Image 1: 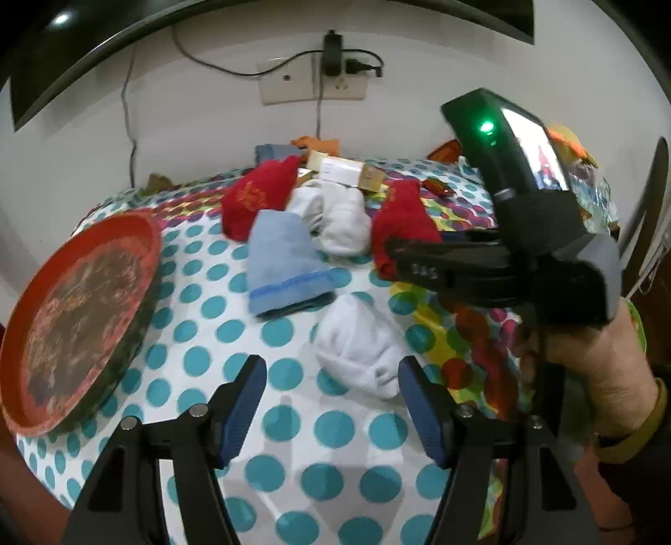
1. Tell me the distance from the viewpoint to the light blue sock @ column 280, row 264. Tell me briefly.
Roughly 8 inches from the viewpoint.
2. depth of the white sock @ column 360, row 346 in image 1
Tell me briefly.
5 inches or so.
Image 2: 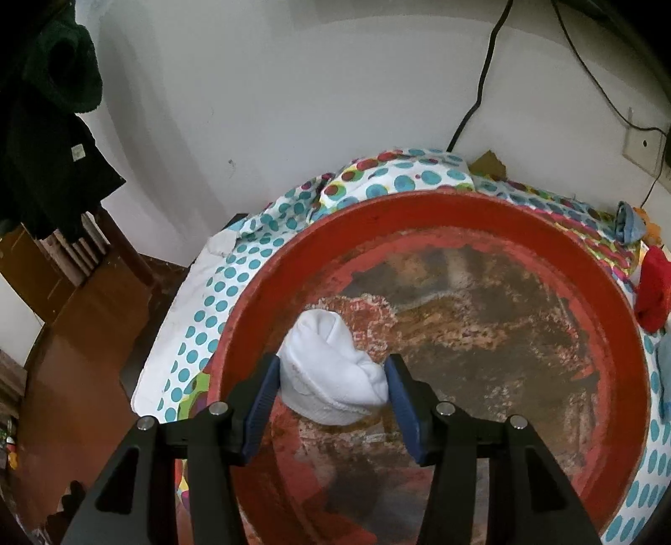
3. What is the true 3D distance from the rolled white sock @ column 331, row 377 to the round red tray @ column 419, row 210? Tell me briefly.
roughly 7 inches
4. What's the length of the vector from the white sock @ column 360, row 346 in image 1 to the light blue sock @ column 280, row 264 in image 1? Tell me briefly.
Close to 4 inches.
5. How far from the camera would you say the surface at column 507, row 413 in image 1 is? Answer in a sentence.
The depth is 5 inches.
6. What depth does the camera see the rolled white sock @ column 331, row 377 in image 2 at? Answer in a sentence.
It's roughly 4 inches from the lens.
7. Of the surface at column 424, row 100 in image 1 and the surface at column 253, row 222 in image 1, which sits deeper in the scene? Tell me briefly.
The surface at column 424, row 100 in image 1, I'd say.
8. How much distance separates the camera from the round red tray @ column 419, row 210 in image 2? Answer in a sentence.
I'd estimate 9 inches.
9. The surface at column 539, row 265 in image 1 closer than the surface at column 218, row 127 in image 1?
Yes
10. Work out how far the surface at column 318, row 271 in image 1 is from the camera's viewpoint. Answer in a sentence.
I'd estimate 8 inches.
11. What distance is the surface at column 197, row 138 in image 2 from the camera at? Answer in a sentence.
The surface at column 197, row 138 in image 2 sits about 18 inches away.
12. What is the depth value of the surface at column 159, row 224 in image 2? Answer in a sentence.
It's roughly 34 inches from the lens.
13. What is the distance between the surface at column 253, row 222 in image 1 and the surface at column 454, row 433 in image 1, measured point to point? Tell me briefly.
Estimated: 10 inches.
